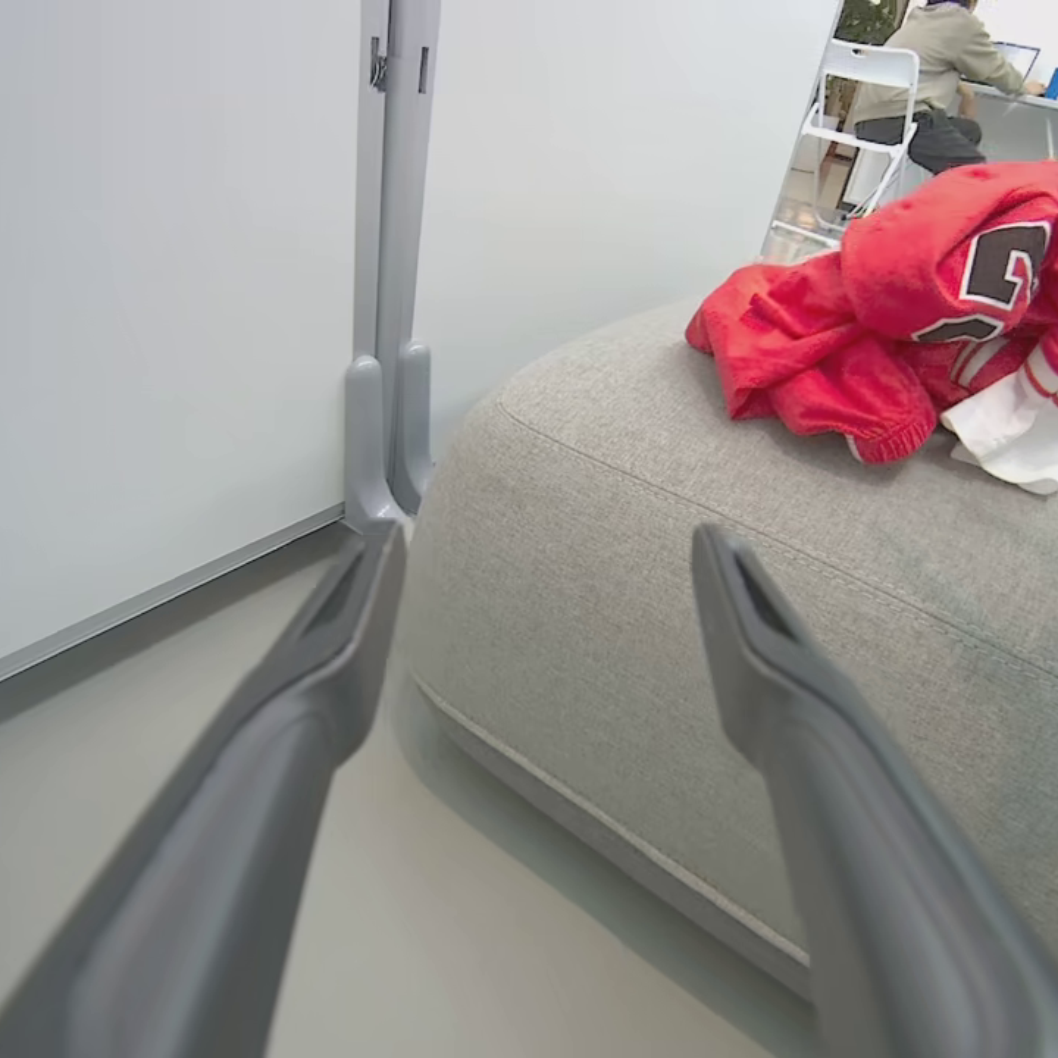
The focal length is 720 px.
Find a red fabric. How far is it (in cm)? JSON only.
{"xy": [804, 328], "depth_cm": 39.2}
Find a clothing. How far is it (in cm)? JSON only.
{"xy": [969, 60], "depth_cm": 280.4}
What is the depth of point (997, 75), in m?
2.851
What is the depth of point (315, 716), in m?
0.076
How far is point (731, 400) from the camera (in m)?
0.404
